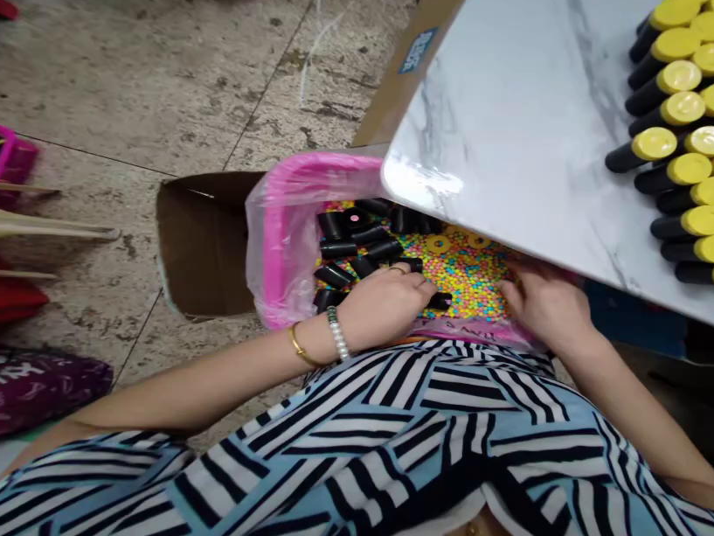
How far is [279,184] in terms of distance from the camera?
0.959 feet

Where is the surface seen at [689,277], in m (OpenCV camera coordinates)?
(0.312, 0.013, 0.195)

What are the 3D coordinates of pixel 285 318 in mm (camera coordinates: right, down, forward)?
(-68, 69, 329)

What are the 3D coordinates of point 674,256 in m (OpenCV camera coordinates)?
(0.295, -0.013, 0.196)

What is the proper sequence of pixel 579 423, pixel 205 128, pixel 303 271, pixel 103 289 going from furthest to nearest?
1. pixel 103 289
2. pixel 205 128
3. pixel 303 271
4. pixel 579 423

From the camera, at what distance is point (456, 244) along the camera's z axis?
0.366m

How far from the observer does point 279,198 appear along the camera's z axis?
0.294m

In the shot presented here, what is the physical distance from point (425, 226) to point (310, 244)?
0.457ft

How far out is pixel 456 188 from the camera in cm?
23.9

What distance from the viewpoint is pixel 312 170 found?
11.63 inches

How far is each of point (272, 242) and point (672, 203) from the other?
388 millimetres

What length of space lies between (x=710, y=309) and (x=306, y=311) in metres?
0.415

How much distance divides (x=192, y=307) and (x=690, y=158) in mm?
886

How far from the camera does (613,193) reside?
20.7 cm

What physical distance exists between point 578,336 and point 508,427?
14.6 centimetres

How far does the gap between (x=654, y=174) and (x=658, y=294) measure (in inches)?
5.99

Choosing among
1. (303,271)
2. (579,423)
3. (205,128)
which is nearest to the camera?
(579,423)

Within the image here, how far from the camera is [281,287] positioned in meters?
0.325

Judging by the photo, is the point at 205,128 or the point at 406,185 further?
the point at 205,128

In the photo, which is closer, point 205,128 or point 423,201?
point 423,201

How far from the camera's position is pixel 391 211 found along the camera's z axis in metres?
0.349

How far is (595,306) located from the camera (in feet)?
1.488

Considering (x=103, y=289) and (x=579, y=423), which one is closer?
(x=579, y=423)
